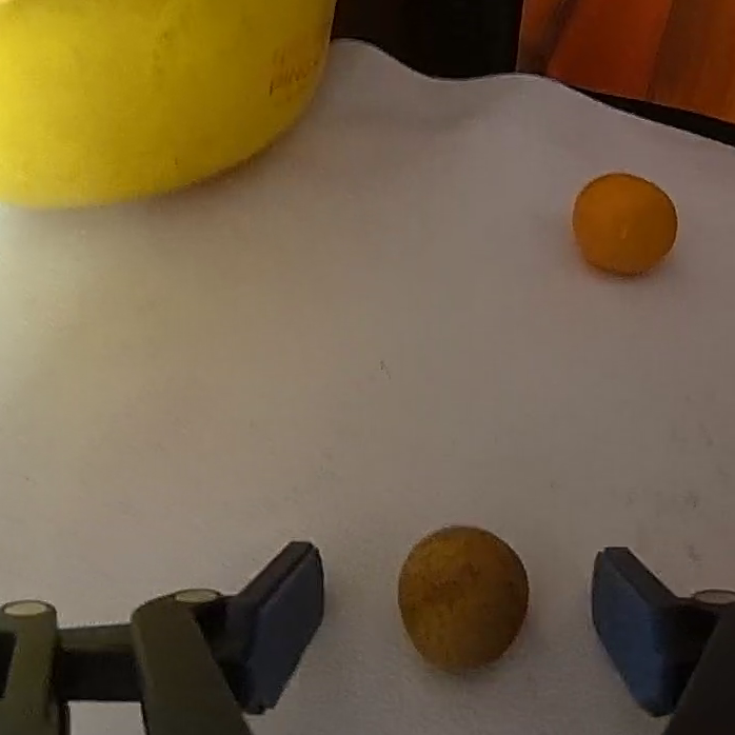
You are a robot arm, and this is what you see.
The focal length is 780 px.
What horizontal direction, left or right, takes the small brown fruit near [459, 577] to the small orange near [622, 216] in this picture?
right
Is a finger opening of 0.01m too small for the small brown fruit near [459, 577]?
Yes.
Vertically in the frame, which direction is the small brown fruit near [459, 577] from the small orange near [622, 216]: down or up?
down
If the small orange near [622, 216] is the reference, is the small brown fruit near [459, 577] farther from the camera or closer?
closer
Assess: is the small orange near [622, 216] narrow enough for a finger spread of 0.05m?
Yes.
